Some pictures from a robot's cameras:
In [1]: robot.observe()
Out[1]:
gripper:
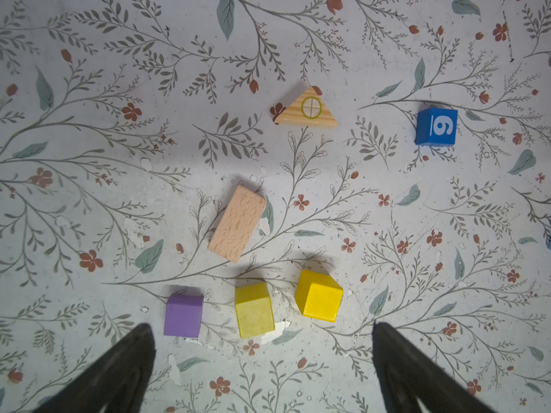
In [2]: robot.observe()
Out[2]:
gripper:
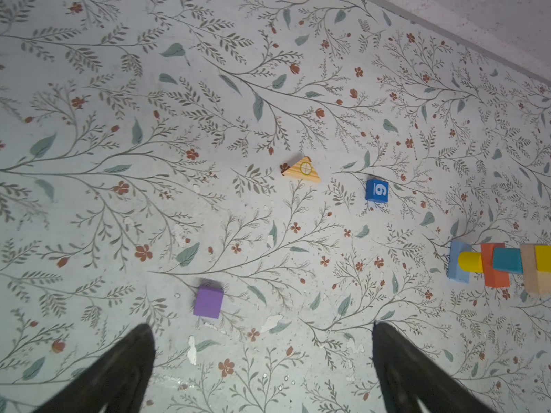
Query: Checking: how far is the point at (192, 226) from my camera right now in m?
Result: 0.288 metres.
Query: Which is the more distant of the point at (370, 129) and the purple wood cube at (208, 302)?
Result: The point at (370, 129).
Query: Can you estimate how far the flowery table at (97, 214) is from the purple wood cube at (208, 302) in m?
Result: 0.158 metres.
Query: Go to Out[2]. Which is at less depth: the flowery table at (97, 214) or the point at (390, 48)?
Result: The flowery table at (97, 214).
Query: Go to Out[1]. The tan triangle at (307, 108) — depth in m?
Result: 0.203 metres.
